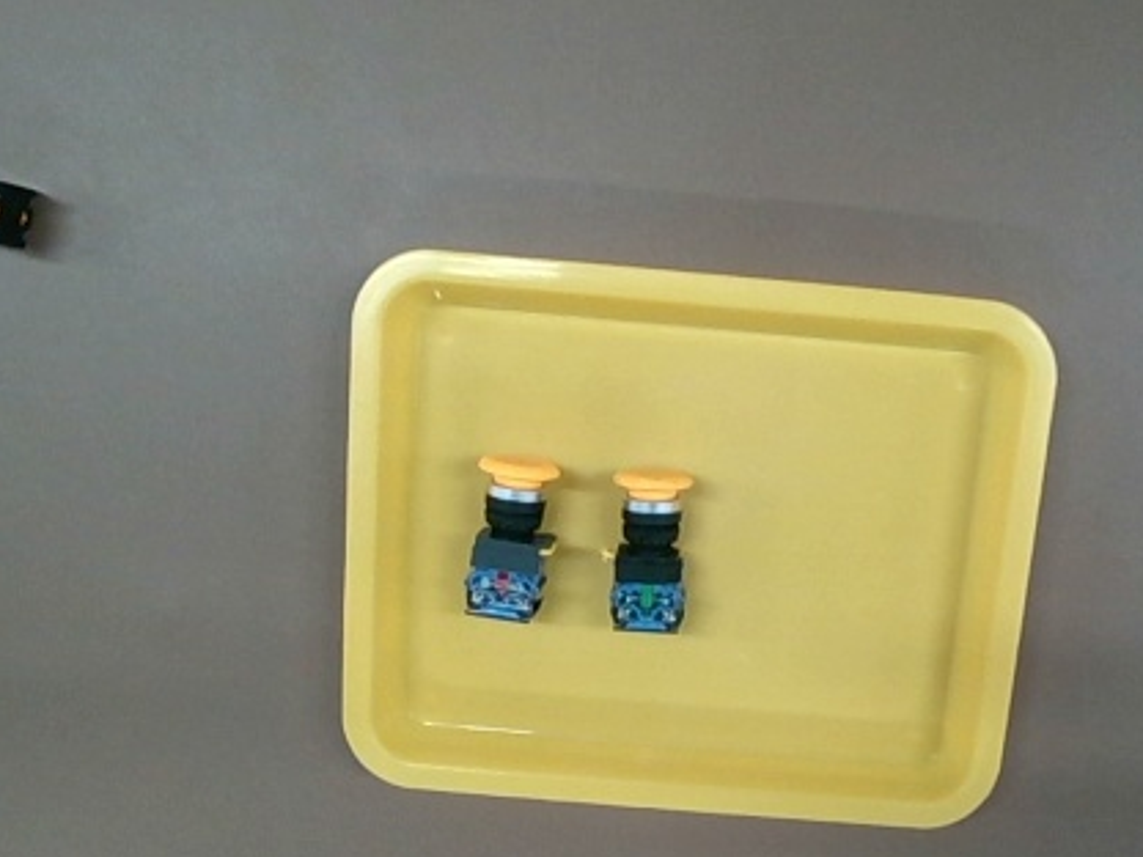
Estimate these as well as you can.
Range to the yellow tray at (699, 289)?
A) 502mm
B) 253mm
A) 502mm
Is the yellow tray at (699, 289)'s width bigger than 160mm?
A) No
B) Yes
B) Yes
